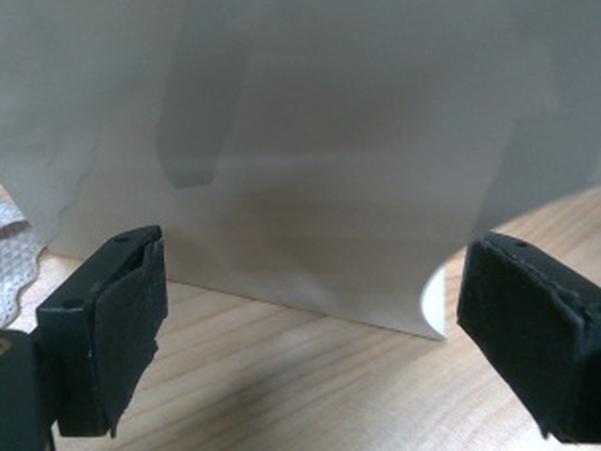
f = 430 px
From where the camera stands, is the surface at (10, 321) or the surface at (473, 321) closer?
The surface at (473, 321)

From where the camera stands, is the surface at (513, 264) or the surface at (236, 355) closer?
The surface at (513, 264)

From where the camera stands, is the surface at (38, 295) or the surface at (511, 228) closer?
The surface at (38, 295)

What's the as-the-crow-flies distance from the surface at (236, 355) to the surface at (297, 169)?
8.0 cm

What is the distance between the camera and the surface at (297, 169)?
8.0 cm

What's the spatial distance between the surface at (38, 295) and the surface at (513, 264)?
13.5 cm

